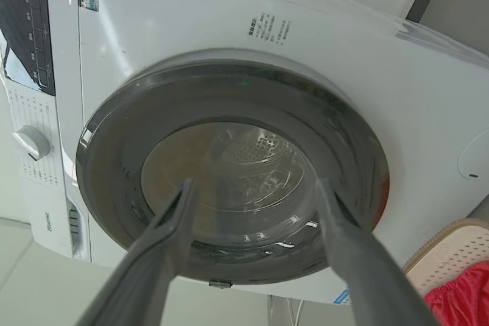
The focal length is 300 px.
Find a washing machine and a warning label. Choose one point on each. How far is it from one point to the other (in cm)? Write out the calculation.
Washing machine: pixel (204, 72), depth ≈ 34.4 cm
Warning label: pixel (269, 28), depth ≈ 37.0 cm
Difference in the image plane ≈ 9.8 cm
Depth difference = 37.0 - 34.4 = 2.6 cm
Straight-line distance = sqrt(difference in the image plane^2 + depth difference^2) = sqrt(9.8^2 + 2.6^2) = 10.1 cm
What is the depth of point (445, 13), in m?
0.800
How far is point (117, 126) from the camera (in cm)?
39.6
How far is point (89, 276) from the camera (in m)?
1.113
